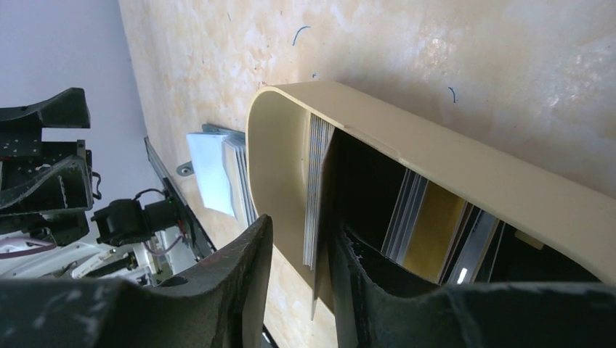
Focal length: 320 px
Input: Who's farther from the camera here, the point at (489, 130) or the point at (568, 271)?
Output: Measured from the camera, the farther of the point at (489, 130) and the point at (568, 271) is the point at (489, 130).
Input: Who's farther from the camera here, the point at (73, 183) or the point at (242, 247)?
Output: Measured from the camera, the farther of the point at (73, 183) and the point at (242, 247) is the point at (73, 183).
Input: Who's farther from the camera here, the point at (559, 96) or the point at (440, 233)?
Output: Measured from the camera, the farther of the point at (559, 96) and the point at (440, 233) is the point at (440, 233).
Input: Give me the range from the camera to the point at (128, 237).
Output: The distance from the camera to the point at (128, 237) is 60.4 cm.
